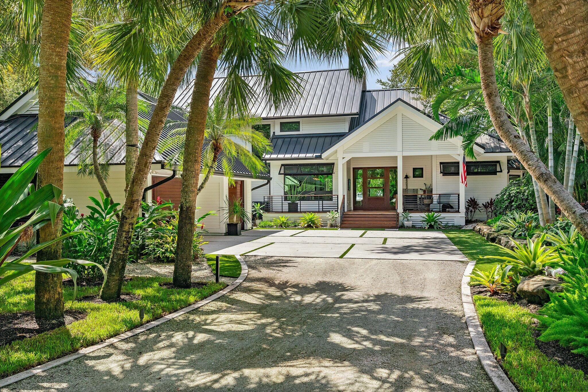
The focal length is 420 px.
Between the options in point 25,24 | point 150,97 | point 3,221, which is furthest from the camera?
point 150,97

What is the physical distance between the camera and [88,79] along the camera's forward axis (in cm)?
1187

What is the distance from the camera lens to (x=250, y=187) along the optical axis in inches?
805

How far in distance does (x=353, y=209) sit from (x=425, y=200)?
4.39 metres

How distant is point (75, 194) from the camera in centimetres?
1457

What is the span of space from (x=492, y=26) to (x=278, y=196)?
1871 centimetres

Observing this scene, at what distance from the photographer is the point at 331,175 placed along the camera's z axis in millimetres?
23828

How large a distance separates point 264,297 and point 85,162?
26.8ft

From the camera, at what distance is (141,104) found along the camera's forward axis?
39.0ft

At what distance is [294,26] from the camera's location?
289 inches

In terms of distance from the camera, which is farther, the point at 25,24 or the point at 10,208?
the point at 25,24

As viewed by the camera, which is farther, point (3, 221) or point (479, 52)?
point (479, 52)

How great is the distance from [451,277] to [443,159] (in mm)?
15786

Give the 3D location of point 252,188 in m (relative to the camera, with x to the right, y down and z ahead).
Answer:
(-2.31, -0.44, 23.23)

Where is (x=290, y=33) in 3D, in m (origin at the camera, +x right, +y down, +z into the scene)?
(-0.07, -2.95, 7.50)

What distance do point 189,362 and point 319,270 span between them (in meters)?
5.35

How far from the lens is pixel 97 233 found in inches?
298

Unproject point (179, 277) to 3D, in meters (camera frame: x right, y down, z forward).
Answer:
(-2.07, 1.47, 7.48)

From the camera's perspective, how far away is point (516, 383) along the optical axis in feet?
11.9

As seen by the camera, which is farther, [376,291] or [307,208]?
[307,208]

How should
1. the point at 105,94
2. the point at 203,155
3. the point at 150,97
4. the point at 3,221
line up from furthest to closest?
the point at 150,97 → the point at 203,155 → the point at 105,94 → the point at 3,221

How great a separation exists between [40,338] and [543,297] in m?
6.38

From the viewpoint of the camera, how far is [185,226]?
746cm
